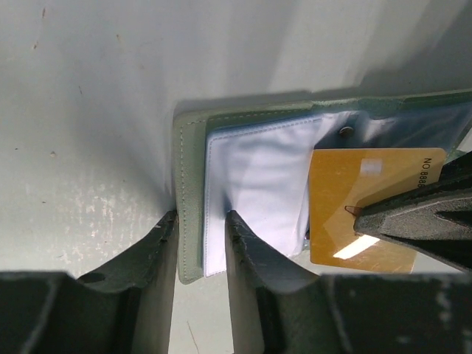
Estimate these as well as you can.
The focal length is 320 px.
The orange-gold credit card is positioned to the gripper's right.
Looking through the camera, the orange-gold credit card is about 5.9 in away.
